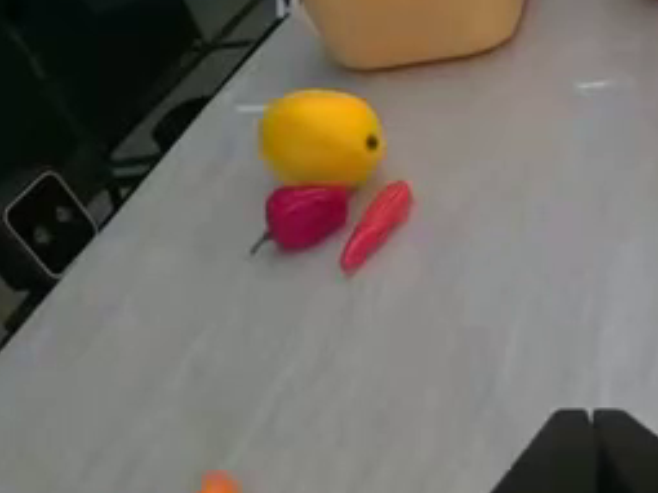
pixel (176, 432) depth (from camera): 33.0 centimetres.
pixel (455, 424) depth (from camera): 28.0 centimetres.
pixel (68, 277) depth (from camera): 45.6 centimetres.
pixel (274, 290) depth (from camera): 38.3 centimetres.
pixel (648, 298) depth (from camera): 29.3 centimetres.
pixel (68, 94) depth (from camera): 282.6 centimetres.
